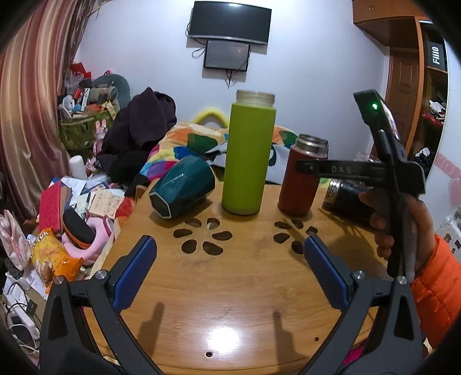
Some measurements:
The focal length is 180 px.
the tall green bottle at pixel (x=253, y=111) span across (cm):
6
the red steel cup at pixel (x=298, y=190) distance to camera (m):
0.26
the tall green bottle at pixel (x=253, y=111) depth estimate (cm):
20
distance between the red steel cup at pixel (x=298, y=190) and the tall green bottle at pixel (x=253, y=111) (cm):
14
